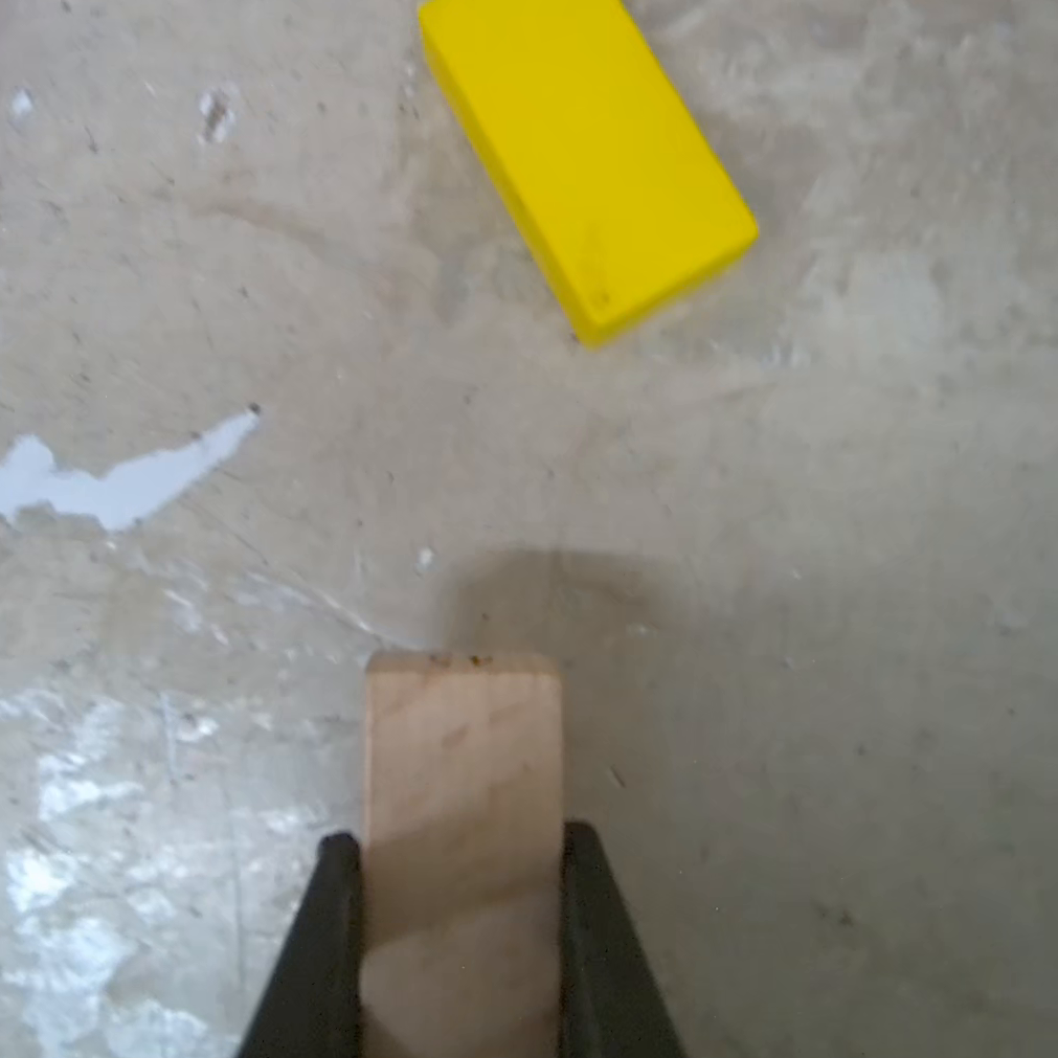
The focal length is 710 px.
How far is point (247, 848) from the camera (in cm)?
11.6
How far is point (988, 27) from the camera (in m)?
0.12
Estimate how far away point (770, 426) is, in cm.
11.6
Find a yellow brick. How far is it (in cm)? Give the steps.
Pixel: (626, 206)
Endpoints: (494, 182), (667, 77)
Apparent size = sqrt((667 - 494)^2 + (182 - 77)^2) = 202 px
True size: about 3.0 cm
Distance from the camera = focal length * true size / apparent size = 710 * 3.0 / 202 = 10.5 cm
